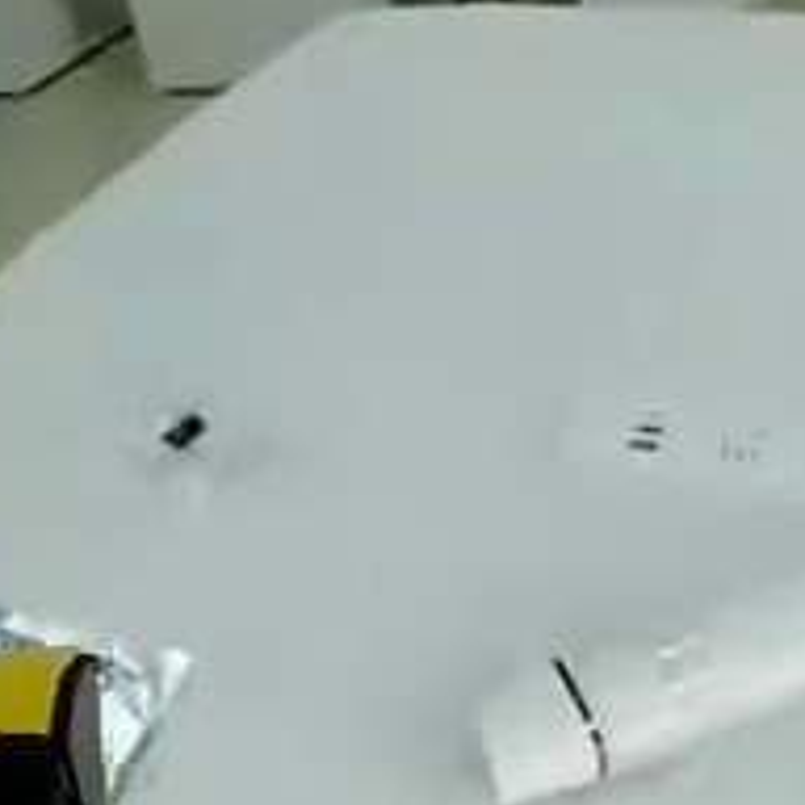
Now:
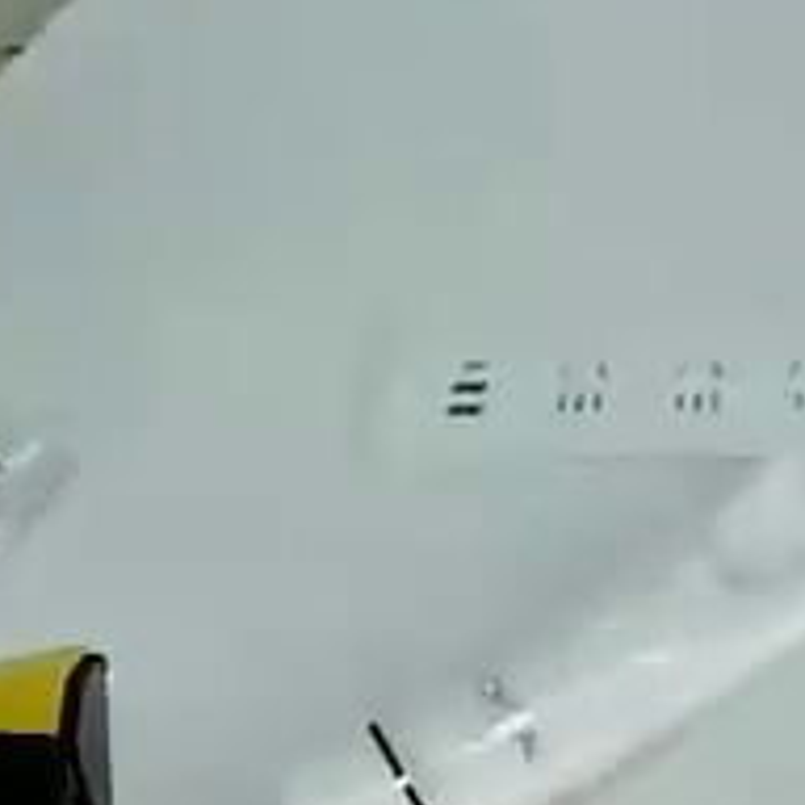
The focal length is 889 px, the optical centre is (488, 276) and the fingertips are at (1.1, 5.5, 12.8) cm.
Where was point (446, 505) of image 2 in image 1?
[609, 515]
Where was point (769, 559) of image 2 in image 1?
out of view
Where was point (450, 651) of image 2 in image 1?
[606, 623]
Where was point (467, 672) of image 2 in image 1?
[628, 637]
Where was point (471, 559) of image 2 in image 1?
[638, 555]
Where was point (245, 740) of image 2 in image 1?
[431, 669]
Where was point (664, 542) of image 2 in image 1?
[792, 565]
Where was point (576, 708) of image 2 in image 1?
[715, 676]
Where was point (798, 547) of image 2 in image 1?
out of view
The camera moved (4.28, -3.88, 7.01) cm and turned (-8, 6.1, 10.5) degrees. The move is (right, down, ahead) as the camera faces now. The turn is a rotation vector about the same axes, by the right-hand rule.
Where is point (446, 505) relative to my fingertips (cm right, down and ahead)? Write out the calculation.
Same point in image 1: (609, 515)
Lens distortion: small
Corrected for the turn = (609, 515) rotated by (8, -6.1, -10.5) degrees = (541, 368)
Disparity in y = 368 - 505 = -137 px
Pixels from centre = 368 - 276 = 92 px
Depth = (focal length × move down - pixels from centre × move ahead) / disparity = (889 × (-3.88) - 92 × 7.01) / (-137) = (-3449.32 - 644.92) / (-137) = -4094.24 / (-137) = 29.9 cm
Right of the camera ≈ -1.5 cm
Down from the camera ≈ 7.9 cm
Offset = (right, down, depth) - fingertips = (-1.5, 7.9, 29.9) - (1.1, 5.5, 12.8) = (-2.6, 2.4, 17.1) cm
Would closing now pinch that exact spot? no
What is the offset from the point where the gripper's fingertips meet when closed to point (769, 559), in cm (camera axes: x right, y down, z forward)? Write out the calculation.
Same point in image 1: out of view, so can't triangulate
Depth by eye ≈ 25.3 cm
Right of the camera ≈ 8.6 cm
Down from the camera ≈ 8.7 cm
Offset = (right, down, depth) - fingertips = (8.6, 8.7, 25.3) - (1.1, 5.5, 12.8) = (7.5, 3.2, 12.5) cm
Would closing now pinch that exact spot? no
